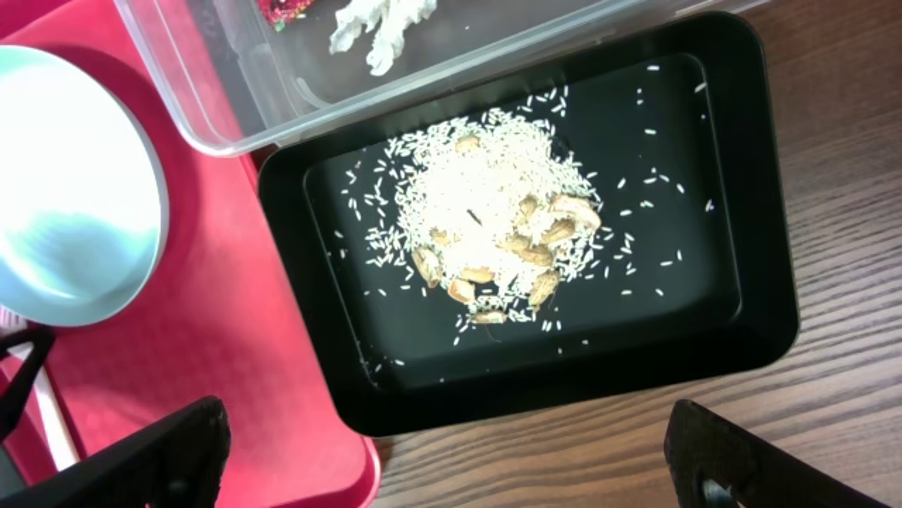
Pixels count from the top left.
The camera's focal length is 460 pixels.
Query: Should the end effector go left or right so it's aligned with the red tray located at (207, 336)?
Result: left
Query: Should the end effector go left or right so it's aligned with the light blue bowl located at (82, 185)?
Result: left
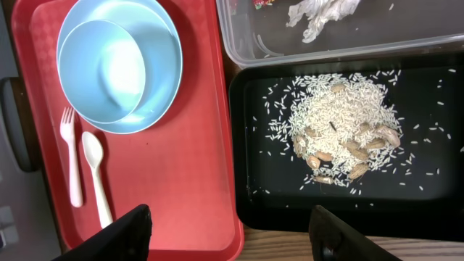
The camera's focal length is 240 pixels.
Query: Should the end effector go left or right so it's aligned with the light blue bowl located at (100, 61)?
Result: left
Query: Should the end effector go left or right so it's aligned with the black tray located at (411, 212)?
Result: right
